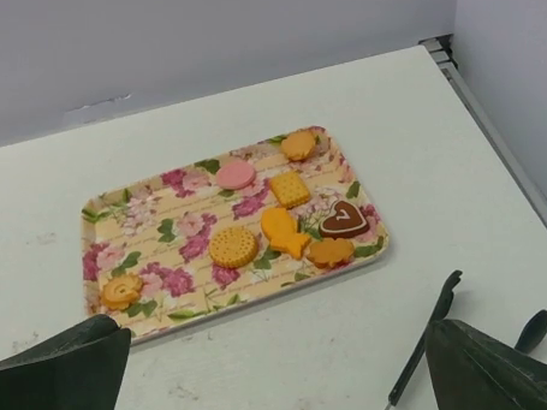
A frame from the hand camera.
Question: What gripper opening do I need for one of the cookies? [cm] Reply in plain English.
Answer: One of the cookies is roughly 5.1 cm across.

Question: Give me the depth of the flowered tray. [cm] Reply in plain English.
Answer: The depth of the flowered tray is 56.3 cm.

